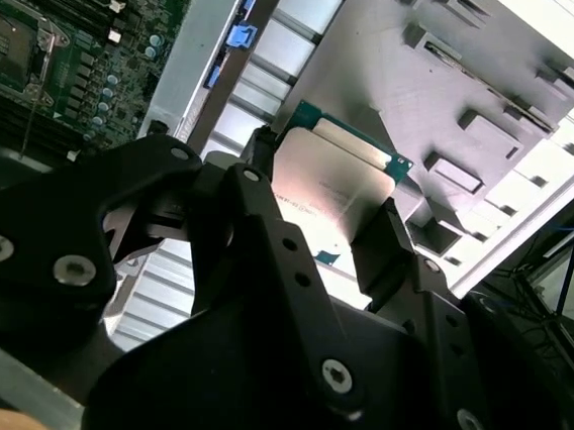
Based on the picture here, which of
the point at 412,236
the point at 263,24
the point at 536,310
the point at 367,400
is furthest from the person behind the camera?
the point at 536,310

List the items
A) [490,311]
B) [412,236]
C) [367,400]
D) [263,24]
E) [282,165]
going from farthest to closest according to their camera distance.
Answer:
[412,236], [263,24], [282,165], [490,311], [367,400]

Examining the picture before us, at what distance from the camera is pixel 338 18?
0.307 meters

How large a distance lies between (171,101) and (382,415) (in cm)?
15.8

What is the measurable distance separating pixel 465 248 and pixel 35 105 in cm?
43.6

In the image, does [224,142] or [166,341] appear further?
[224,142]

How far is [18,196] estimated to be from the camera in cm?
7.5

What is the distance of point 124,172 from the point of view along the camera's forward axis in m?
0.095

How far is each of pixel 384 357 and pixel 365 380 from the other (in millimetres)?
18

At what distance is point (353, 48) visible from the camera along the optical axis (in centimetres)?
31.9

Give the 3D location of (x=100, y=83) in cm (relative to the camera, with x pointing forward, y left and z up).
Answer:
(32.5, 15.4, 10.9)

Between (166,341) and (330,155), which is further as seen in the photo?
(330,155)

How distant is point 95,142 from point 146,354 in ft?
1.110

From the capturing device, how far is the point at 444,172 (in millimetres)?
368

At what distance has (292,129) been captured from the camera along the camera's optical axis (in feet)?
0.474

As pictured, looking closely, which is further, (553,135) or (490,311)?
(553,135)

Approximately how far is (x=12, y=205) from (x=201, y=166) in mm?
52

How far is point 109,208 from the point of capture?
8.4 cm

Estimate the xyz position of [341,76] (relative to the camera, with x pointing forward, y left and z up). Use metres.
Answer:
(0.330, -0.045, 0.115)

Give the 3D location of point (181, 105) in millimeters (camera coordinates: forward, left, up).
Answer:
(183, 49, 50)

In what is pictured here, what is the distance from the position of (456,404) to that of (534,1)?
335 millimetres

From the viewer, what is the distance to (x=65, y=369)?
0.202 ft

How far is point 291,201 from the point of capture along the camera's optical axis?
0.486ft
